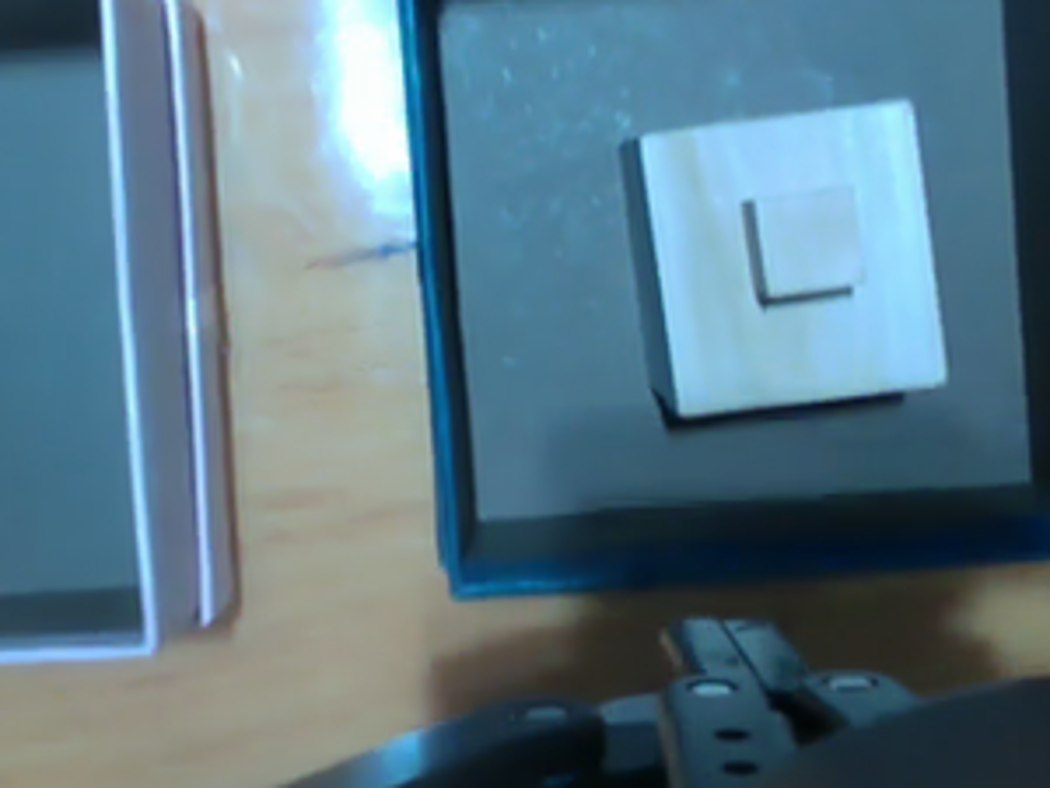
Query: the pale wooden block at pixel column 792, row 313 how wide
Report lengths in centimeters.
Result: 6.0 centimeters
